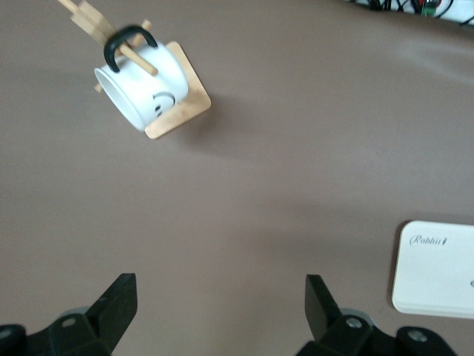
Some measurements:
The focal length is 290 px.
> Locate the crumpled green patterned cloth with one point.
I can't answer that: there isn't a crumpled green patterned cloth in the photo.
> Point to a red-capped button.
There isn't a red-capped button in this view.
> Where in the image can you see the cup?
(141, 86)
